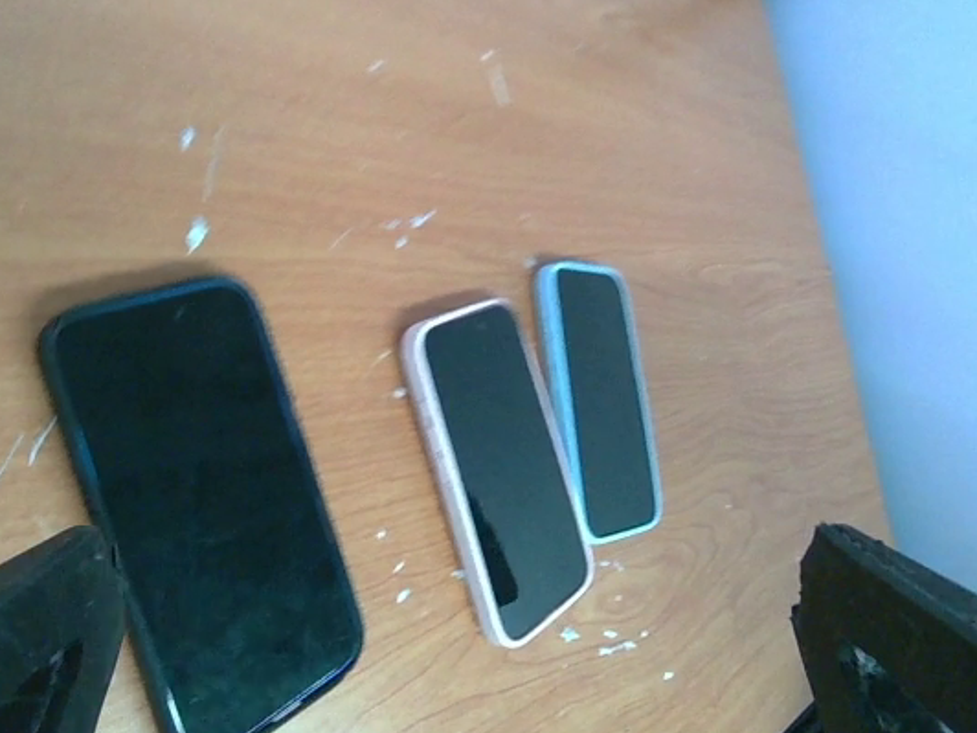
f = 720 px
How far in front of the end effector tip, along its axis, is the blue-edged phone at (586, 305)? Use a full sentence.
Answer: The approach-axis offset between the TCP and the blue-edged phone at (586, 305) is 11.7 inches.
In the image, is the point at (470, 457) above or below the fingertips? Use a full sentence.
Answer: In the image, the point at (470, 457) is above the fingertips.
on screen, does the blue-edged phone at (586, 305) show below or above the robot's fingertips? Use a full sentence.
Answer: The blue-edged phone at (586, 305) appears above the robot's fingertips in the camera image.
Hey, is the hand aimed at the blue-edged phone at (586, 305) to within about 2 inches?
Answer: No
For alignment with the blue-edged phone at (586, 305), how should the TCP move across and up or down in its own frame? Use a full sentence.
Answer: In gripper coordinates, pointing the fingers straight at the blue-edged phone at (586, 305) calls for a shift of 2.9 inches to the right and 3.8 inches down.
